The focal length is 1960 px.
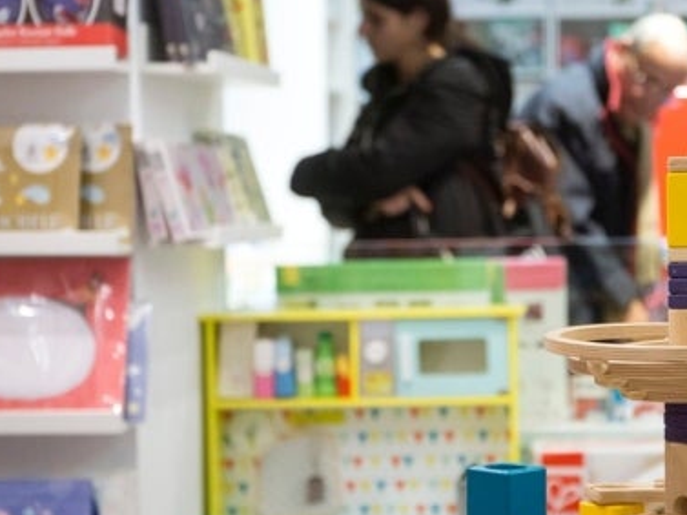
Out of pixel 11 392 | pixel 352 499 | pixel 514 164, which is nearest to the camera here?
pixel 11 392

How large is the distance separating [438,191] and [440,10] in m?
0.45

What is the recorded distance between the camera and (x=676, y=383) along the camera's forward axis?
245cm

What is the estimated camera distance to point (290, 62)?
7.26 meters

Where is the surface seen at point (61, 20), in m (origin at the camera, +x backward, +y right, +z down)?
(-3.66, -0.52, -0.44)

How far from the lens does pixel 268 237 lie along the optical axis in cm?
444

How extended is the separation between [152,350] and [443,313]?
2.28ft

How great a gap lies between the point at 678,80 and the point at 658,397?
2.76m

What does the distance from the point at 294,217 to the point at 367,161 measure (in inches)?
100

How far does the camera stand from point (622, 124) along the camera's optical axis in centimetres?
528

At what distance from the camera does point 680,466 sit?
2.49 m

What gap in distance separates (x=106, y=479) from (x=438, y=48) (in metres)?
1.62

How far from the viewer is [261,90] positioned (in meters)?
7.08

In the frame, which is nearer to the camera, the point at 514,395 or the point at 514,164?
the point at 514,395

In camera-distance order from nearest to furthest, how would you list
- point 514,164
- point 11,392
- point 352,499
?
1. point 11,392
2. point 352,499
3. point 514,164

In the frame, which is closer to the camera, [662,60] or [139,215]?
[139,215]

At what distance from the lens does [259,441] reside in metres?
4.38

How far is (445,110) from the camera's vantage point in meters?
4.74

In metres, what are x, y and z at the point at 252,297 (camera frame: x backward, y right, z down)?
(-4.99, -0.23, 0.10)

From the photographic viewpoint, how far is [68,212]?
12.0 feet

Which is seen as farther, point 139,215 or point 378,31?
point 378,31

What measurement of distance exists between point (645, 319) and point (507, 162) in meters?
0.86

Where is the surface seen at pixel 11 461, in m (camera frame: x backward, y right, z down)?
(-3.84, -0.64, 0.40)
